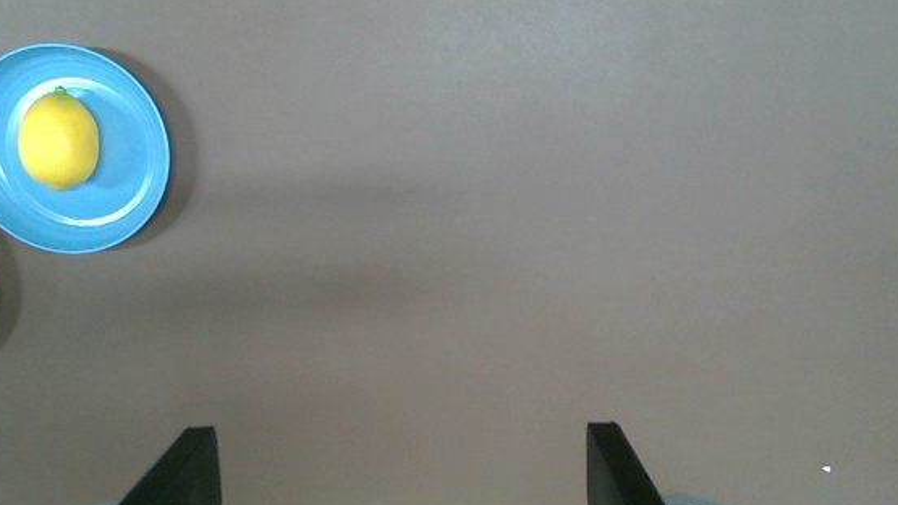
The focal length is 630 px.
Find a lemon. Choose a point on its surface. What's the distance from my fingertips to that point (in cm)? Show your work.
Where the fingertips would meet: pixel (404, 433), depth ≈ 16.4 cm
Lemon: pixel (59, 138), depth ≈ 54.5 cm
Forward = object depth − fingertip depth = 54.5 − 16.4 = 38.1 cm
Right of the fingertips ≈ -32.9 cm
Down from the fingertips ≈ -11.8 cm
Total distance = √(forward² + right² + down²) = √(38.1² + (-32.9)² + (-11.8)²) = 51.7 cm
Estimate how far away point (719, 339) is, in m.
0.65
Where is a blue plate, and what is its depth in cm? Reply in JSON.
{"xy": [83, 219], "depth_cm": 61.1}
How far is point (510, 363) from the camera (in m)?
0.66
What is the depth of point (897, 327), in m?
0.65
